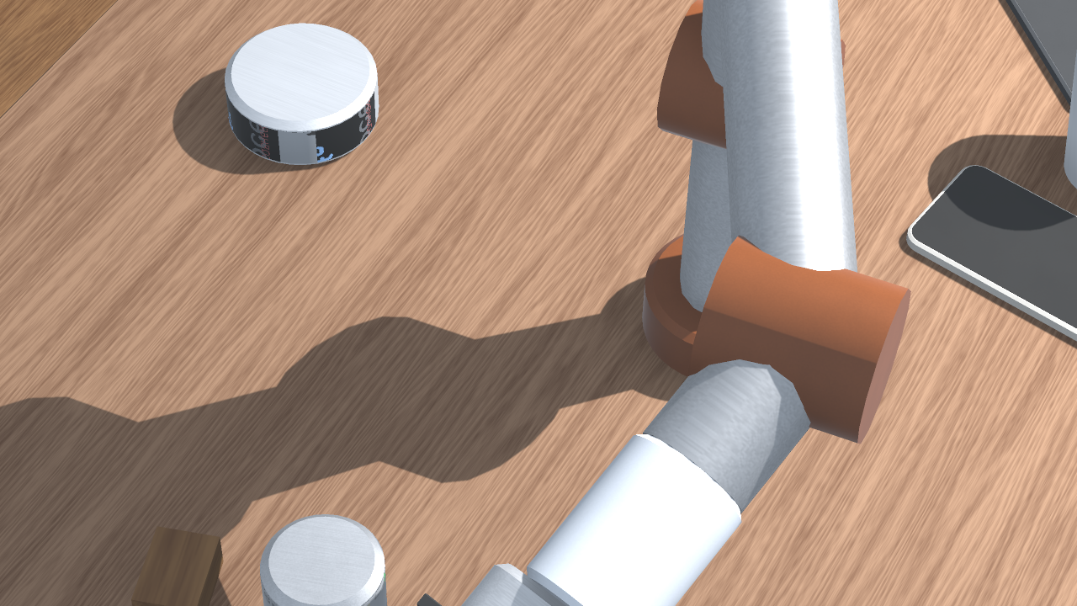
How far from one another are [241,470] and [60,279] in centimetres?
16.4

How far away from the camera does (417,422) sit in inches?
49.59

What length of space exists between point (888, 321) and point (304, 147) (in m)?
0.49

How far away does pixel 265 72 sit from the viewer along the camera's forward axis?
137.0 cm

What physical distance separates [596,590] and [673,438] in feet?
0.22

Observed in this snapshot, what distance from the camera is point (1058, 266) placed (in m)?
1.32

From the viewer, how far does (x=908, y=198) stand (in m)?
1.36

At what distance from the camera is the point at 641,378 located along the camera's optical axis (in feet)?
4.20

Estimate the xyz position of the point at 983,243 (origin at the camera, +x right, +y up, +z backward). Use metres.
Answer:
(0.241, 0.032, -1.334)

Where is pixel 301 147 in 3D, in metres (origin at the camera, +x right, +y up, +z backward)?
(-0.130, 0.086, -1.357)

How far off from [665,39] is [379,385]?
11.93 inches

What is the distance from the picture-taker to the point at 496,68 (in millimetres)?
1425

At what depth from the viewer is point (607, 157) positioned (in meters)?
1.38

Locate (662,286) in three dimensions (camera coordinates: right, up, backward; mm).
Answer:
(64, 8, -1275)

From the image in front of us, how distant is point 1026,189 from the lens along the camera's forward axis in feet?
4.46

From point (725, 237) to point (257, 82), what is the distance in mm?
304

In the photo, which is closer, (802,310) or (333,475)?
(802,310)

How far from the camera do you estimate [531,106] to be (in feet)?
4.61

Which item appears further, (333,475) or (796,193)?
(333,475)

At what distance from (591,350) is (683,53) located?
0.21 m
